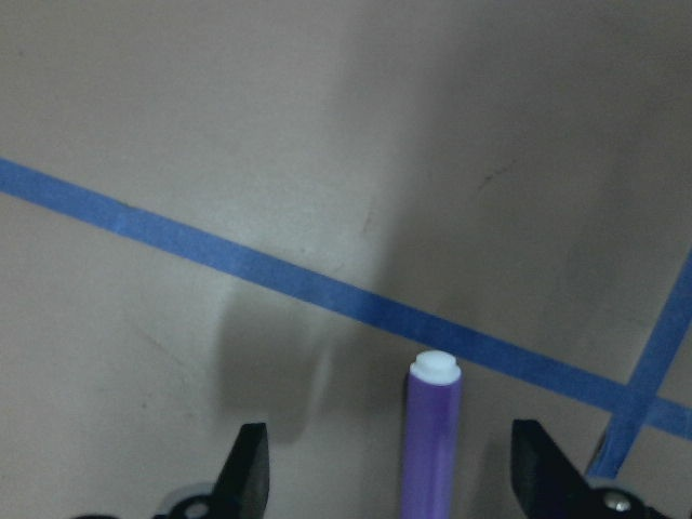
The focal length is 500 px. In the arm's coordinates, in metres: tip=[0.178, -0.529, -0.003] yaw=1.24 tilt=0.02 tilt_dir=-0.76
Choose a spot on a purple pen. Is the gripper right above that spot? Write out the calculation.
Purple pen: at (431, 443)
Where the gripper would land: (386, 432)
Gap right in the picture ~ 0.014 m
Gap up in the picture ~ -0.001 m
Picture right, in the arm's axes = (cos(yaw), sin(yaw)) = (cos(1.24), sin(1.24)) = (0.325, 0.946)
Picture up, in the arm's axes = (-sin(yaw), cos(yaw)) = (-0.946, 0.325)
Move = gap right * picture right + gap up * picture up = 0.014 * (0.325, 0.946) + (-0.001) * (-0.946, 0.325) = (0.005, 0.013) m
New position = tip + move = (0.178, -0.529) + (0.005, 0.013) = (0.183, -0.516) m
Length of the move = sqrt(0.005**2 + 0.013**2) = 0.014 m
Lined up (within 0.02 m)? 0.014 < 0.02, so yes
